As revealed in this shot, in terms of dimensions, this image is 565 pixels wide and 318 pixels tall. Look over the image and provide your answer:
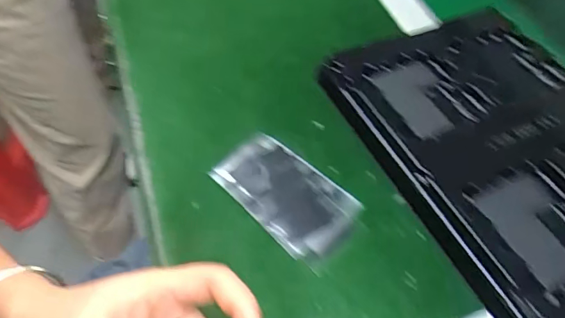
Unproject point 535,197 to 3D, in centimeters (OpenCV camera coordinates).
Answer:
(19.1, 2.9, 32.2)

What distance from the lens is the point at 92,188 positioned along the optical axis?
0.75 meters

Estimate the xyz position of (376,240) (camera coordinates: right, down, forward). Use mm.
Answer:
(70, 61, 317)

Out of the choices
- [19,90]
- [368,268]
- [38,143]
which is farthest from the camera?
[38,143]

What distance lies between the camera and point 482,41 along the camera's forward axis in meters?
0.43

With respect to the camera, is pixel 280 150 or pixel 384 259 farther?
pixel 280 150

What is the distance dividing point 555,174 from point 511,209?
0.05 metres

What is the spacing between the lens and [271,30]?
504 mm

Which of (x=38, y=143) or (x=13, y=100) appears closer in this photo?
(x=13, y=100)

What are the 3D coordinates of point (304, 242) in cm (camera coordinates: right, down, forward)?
(1.6, 6.1, 31.3)

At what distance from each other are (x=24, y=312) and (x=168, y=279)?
3.18 inches

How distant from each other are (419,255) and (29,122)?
1.955ft

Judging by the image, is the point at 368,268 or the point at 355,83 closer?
the point at 368,268

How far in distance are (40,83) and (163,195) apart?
402 mm

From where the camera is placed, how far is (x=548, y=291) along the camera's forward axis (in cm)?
27.9

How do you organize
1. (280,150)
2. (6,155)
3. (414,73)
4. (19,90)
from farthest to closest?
(6,155)
(19,90)
(414,73)
(280,150)

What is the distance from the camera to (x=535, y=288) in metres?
0.28

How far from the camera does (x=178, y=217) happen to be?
31.6cm

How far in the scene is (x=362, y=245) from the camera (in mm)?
314

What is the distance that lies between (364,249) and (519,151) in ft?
0.51

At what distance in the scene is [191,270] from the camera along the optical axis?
21.0cm

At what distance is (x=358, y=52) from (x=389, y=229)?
0.17 metres

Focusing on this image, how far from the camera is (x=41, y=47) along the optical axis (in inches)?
23.29
